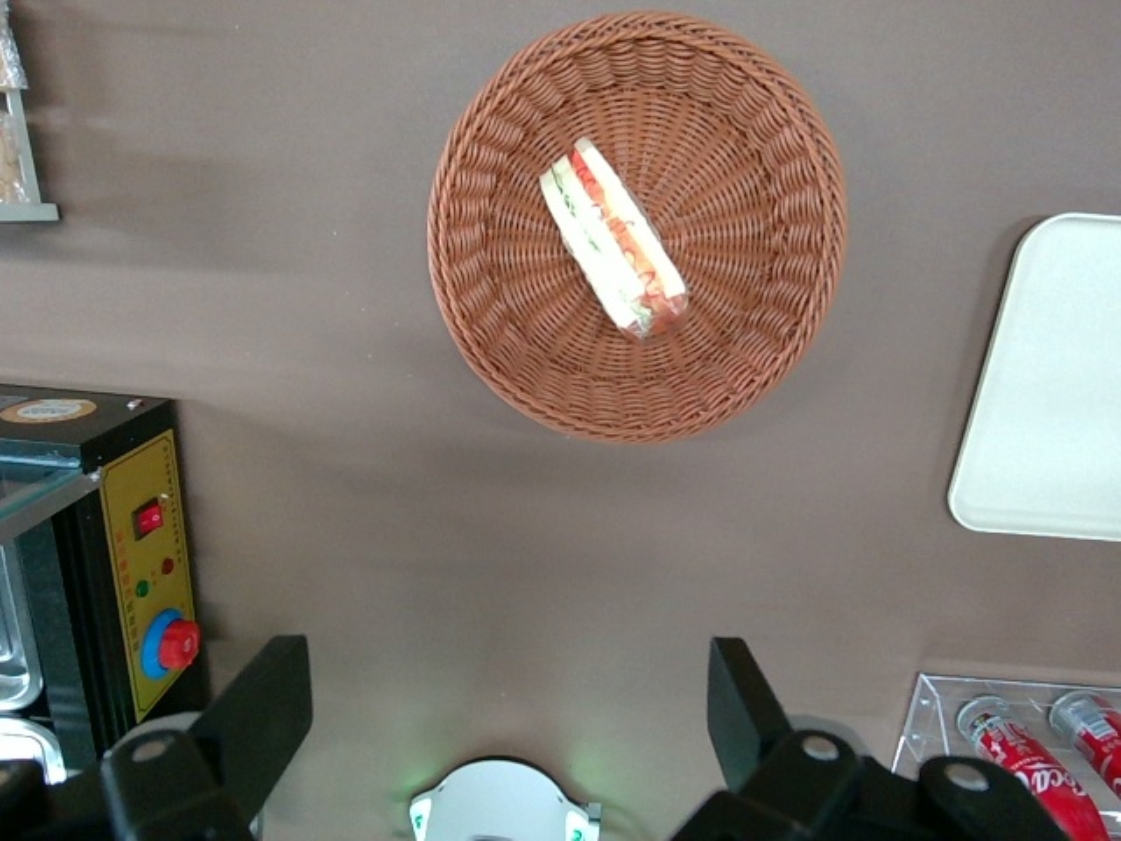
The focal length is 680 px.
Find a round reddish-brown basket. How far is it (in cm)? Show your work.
Location: (493, 333)
Opposite edges: (428, 227), (845, 227)
Size in the image = 845 - 428 = 417 px
Physical size ~ 28.9 cm
Distance from the camera = focal length * physical size / size in the image = 680 * 28.9 / 417 = 47.1 cm
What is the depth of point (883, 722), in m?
0.67
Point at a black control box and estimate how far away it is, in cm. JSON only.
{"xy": [141, 579], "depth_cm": 54.4}
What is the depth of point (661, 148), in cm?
49.1
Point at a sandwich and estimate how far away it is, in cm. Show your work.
Location: (613, 244)
Opposite edges: (576, 260), (645, 218)
Size in the image = sqrt((645 - 576)**2 + (260 - 218)**2) = 81 px
Physical size ~ 5.1 cm
Distance from the camera = focal length * physical size / size in the image = 680 * 5.1 / 81 = 42.8 cm
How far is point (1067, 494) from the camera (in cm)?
58.3
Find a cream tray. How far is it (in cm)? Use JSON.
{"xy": [1051, 386], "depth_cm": 55.2}
